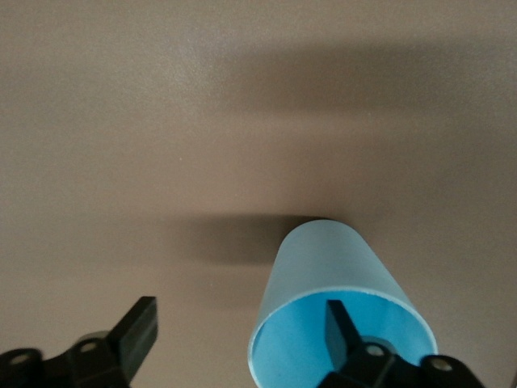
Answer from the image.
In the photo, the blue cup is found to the right of the gripper.
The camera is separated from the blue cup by 13.3 cm.
